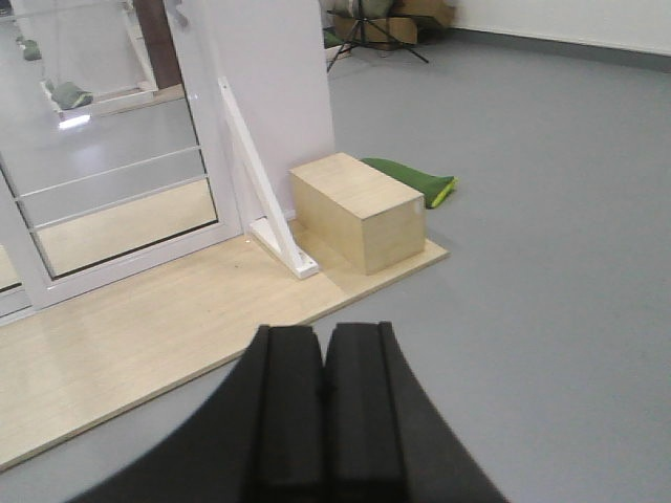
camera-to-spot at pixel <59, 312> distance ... 1.60 m
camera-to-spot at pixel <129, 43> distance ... 1.52 m
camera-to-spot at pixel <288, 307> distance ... 1.50 m
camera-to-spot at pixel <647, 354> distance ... 1.25 m
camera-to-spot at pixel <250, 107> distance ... 1.75 m
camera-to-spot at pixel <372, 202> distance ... 1.57 m
